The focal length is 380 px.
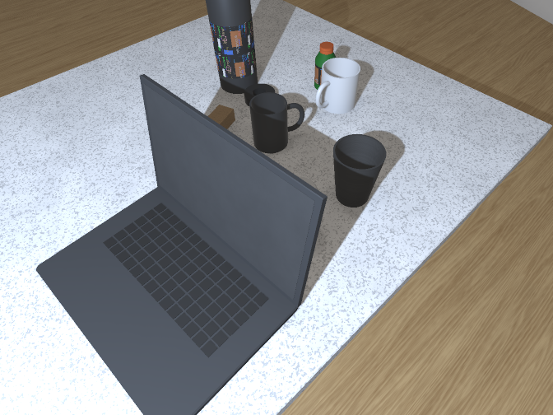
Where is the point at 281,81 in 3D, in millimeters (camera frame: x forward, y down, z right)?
(905, -301, 13)

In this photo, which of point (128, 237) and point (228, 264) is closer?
point (228, 264)

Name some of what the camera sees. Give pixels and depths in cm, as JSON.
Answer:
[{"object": "laptop", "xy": [191, 262], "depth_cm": 59.1}, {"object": "cup", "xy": [357, 157], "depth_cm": 65.0}, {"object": "mug", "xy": [273, 124], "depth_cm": 69.7}]

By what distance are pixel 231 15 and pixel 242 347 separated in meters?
0.606

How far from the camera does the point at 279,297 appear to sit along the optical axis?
1.795ft

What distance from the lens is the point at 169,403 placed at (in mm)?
468

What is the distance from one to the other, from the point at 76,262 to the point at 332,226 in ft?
1.332

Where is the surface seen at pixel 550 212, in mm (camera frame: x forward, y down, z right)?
(1652, 20, 1231)

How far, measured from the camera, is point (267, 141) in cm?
72.7

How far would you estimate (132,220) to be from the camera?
0.647 metres

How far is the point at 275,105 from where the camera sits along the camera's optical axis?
74.0 centimetres

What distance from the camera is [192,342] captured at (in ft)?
1.682

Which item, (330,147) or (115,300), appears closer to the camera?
(115,300)

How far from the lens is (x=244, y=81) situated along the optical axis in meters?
0.859

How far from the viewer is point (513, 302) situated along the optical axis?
55.08 inches

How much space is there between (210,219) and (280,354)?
228mm

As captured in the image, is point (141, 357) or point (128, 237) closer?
point (141, 357)

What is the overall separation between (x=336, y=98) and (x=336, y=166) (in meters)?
0.252
